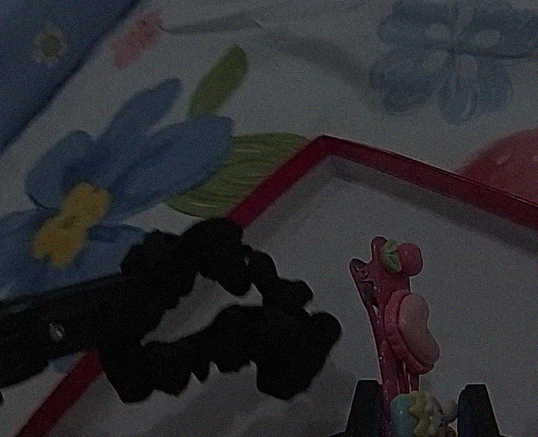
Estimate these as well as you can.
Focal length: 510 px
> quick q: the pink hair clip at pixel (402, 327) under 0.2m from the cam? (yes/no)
Yes.
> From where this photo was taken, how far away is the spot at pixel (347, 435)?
It's about 0.095m away.
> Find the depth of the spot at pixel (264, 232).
Depth: 0.279m.
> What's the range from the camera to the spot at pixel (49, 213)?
Depth: 0.414m.
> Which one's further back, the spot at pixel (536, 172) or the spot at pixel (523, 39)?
The spot at pixel (523, 39) is the farther one.
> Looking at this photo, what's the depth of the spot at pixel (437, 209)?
It's about 0.228m away.
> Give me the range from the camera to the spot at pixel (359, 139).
Roughly 0.299m from the viewpoint.
